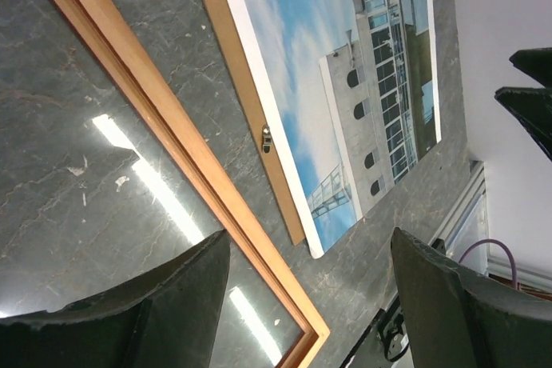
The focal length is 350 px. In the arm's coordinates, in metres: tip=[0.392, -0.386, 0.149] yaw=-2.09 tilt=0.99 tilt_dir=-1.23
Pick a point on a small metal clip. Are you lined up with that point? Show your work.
Small metal clip: pixel (266, 130)
Going straight down, the gripper lands at: (175, 193)
Offset right in the picture ≈ 0.079 m
Offset up in the picture ≈ 0.043 m
Picture right, in the arm's axes = (cos(yaw), sin(yaw)) = (cos(-2.09), sin(-2.09)) = (-0.496, -0.868)
Picture up, in the arm's axes = (-sin(yaw), cos(yaw)) = (0.868, -0.496)
Move = offset right × picture right + offset up × picture up = 0.079 × (-0.496, -0.868) + 0.043 × (0.868, -0.496) = (-0.002, -0.090) m
New position = tip + move = (0.392, -0.386) + (-0.002, -0.090) = (0.390, -0.476) m
Length of the move = √((-0.002)² + (-0.090)²) = 0.090 m
Lined up (within 0.02 m)? 0.090 ≥ 0.02, so no
